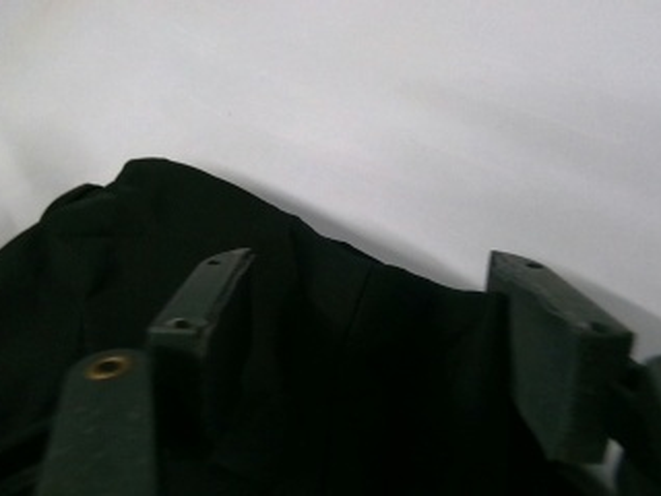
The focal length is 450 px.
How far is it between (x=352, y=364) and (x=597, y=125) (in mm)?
95

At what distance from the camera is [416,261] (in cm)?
12.2

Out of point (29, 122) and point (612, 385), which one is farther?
point (29, 122)

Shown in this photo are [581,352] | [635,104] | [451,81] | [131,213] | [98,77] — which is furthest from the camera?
[98,77]

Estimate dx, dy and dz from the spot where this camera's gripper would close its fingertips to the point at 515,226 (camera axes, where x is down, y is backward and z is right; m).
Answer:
(-0.012, -0.009, 0.043)

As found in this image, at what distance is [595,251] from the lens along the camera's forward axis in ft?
0.362

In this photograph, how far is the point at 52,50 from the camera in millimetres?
317

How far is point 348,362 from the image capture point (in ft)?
0.328

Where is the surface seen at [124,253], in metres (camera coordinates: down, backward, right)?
(0.002, -0.174, -0.080)

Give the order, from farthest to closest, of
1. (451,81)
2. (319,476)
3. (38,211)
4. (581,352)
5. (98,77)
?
(98,77)
(38,211)
(451,81)
(319,476)
(581,352)

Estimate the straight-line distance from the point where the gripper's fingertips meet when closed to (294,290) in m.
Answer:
0.023

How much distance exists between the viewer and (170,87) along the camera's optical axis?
0.229 metres

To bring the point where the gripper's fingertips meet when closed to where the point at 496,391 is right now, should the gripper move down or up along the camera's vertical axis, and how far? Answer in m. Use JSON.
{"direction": "down", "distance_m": 0.021}

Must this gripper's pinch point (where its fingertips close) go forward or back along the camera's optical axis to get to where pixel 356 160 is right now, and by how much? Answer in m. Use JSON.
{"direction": "forward", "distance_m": 0.043}

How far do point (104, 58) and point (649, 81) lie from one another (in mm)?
285

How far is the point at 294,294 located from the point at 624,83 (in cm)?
11.1

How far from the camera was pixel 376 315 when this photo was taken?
102 millimetres

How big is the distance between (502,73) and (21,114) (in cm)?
29.9

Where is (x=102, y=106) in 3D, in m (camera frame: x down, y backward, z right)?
(-0.080, -0.250, -0.129)

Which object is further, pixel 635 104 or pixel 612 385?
pixel 635 104

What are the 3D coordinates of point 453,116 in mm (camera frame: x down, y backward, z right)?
(-43, -146, 40)

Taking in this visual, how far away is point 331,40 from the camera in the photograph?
0.626 feet

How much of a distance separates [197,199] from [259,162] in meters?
0.028

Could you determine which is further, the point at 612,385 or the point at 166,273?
the point at 166,273

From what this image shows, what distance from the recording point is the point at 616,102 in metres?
0.126

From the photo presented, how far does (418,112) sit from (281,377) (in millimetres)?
99

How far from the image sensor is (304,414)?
99 millimetres
